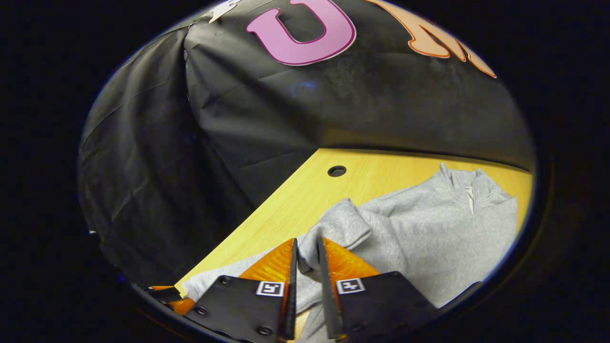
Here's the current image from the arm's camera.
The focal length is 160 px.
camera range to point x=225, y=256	275 mm
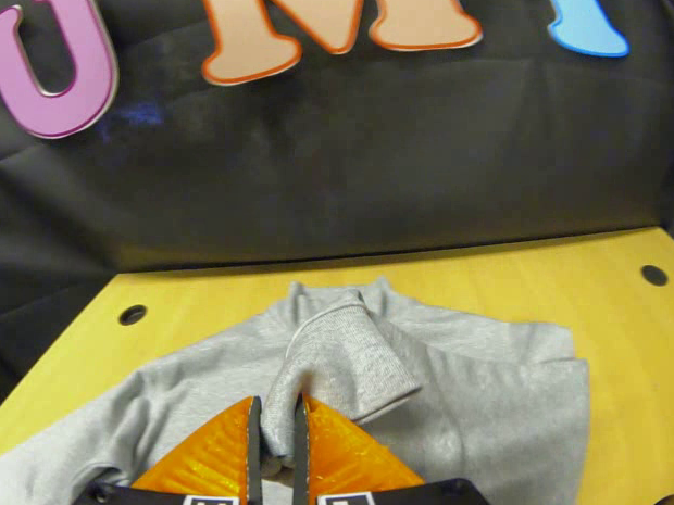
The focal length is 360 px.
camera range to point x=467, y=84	400 mm
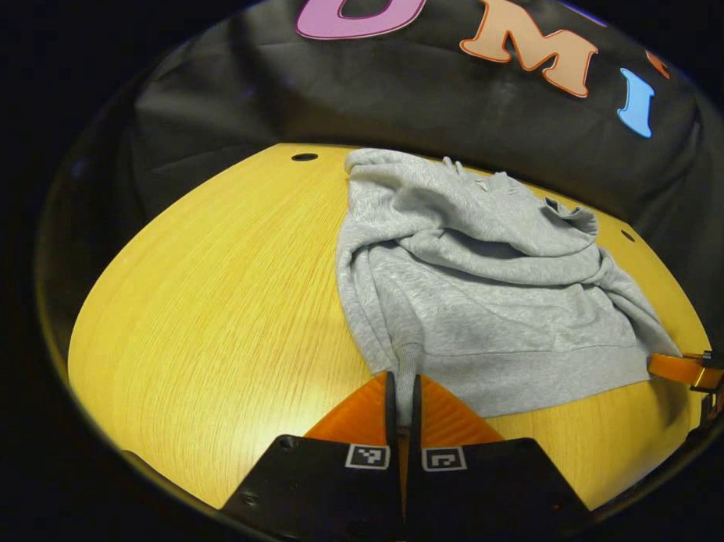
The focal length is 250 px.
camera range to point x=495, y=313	174 mm
